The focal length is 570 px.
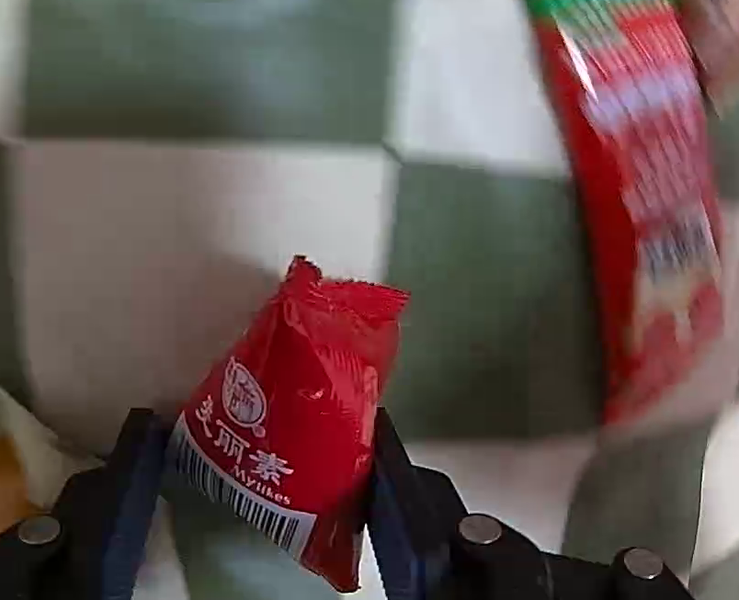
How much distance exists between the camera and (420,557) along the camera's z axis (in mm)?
81

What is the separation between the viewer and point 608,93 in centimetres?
12.2

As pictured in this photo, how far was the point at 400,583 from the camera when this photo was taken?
0.276ft

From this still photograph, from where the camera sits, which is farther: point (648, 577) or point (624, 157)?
point (624, 157)

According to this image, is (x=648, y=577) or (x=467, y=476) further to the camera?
(x=467, y=476)

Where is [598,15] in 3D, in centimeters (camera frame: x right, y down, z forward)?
(5.9, -6.6, 11.7)

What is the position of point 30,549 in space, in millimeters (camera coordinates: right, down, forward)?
(-46, 37, 65)

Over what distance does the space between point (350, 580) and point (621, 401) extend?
9.2cm

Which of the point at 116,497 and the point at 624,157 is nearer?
the point at 116,497

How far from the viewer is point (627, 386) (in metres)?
0.147

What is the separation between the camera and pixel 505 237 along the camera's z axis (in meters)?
0.125

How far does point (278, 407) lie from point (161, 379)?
0.100 feet

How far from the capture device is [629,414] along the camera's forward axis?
0.508ft

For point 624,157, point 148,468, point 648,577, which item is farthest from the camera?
point 624,157

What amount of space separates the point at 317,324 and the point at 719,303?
0.441 ft

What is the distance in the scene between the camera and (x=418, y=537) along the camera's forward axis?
85 millimetres

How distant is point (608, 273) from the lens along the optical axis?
134mm

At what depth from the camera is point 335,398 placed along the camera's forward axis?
9.1 cm

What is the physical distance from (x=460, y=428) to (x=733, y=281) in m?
0.102

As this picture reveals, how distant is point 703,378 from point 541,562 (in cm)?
12.3

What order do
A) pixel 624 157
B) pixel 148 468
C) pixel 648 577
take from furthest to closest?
1. pixel 624 157
2. pixel 148 468
3. pixel 648 577

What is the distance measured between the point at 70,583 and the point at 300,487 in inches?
1.68

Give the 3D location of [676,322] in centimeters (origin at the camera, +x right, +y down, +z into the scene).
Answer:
(8.9, 0.7, 14.6)
